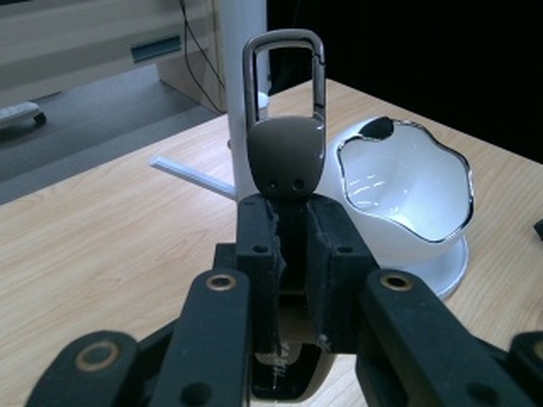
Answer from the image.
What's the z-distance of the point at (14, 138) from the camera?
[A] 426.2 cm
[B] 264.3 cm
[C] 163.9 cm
[C]
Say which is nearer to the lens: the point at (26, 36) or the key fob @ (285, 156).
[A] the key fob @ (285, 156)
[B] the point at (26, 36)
[A]
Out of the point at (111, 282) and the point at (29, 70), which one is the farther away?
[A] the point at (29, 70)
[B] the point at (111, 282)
[A]
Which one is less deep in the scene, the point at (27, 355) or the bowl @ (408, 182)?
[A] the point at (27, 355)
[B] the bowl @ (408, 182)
[A]
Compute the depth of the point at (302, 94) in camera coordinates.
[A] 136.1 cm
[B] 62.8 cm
[B]
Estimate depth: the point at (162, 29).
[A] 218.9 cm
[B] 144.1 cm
[B]
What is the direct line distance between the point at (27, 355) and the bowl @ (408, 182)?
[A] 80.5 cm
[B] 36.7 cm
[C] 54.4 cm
[B]
